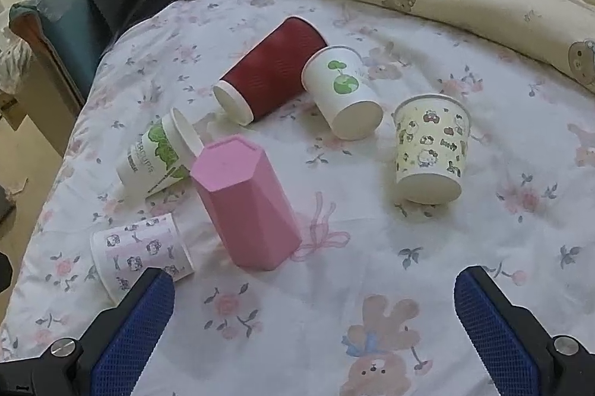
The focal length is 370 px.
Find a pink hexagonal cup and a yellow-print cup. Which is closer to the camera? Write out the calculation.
Pink hexagonal cup: pixel (247, 204), depth ~ 23.8 cm
Yellow-print cup: pixel (429, 155), depth ~ 26.5 cm
Depths: 23.8 < 26.5
Answer: pink hexagonal cup
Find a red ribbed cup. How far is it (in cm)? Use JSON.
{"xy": [268, 71], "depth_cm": 39.6}
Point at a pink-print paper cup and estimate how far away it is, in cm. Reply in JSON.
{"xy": [141, 252], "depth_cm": 25.1}
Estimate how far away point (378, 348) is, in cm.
22.1
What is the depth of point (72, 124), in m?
0.850
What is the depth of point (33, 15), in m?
0.434
